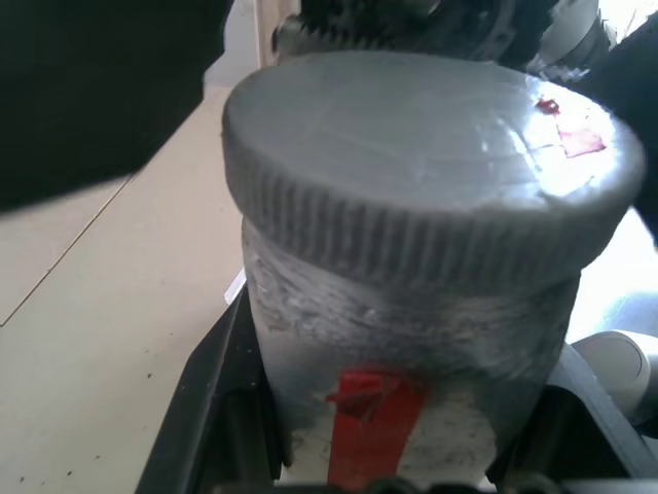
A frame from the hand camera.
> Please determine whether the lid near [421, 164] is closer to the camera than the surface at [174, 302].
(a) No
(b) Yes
b
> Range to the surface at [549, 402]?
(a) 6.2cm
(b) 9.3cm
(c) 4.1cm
a
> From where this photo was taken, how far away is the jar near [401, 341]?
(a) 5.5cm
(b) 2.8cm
a
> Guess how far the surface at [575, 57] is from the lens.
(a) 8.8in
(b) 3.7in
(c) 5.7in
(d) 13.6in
a
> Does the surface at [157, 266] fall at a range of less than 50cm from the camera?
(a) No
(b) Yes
b
